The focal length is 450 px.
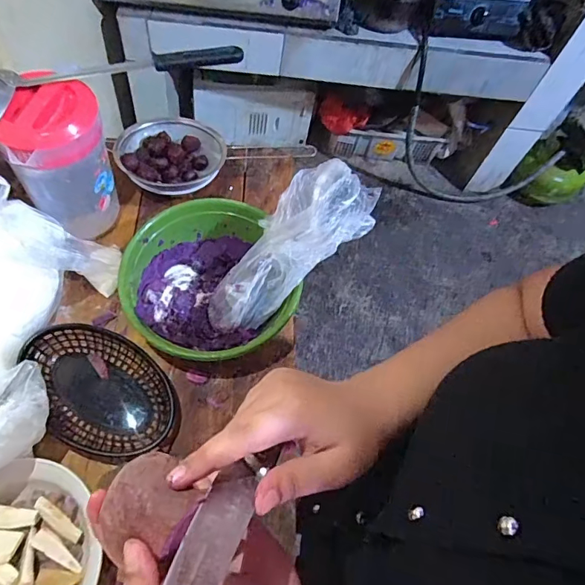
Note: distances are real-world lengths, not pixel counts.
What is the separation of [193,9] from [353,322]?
41.73 inches

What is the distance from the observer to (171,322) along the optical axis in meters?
0.600

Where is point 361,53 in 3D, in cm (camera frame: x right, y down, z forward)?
(20.3, -71.1, 130.1)

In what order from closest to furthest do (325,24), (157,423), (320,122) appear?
(157,423) < (325,24) < (320,122)

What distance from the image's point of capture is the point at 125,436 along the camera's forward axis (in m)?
0.575

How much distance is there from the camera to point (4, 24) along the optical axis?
1169mm

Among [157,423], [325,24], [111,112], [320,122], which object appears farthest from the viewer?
[320,122]

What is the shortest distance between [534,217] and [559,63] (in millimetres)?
633

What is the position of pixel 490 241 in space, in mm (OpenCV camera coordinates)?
(746, -198, 1760)

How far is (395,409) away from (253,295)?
12.48 inches

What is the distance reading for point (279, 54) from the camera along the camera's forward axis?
51.20 inches

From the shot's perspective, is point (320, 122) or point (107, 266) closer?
point (107, 266)

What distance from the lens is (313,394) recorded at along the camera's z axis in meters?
0.295

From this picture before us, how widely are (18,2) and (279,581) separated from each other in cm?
150.7

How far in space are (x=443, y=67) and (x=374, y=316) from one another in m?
0.814

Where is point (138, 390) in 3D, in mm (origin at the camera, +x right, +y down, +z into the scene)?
(-205, 128, 599)

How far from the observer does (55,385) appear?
0.584 m

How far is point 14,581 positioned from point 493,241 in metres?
1.735

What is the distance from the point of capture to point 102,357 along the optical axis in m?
0.608

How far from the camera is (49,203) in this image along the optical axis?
59.5cm

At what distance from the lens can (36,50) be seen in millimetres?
1249

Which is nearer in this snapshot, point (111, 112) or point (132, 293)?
point (132, 293)

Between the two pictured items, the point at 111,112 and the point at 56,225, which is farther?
the point at 111,112
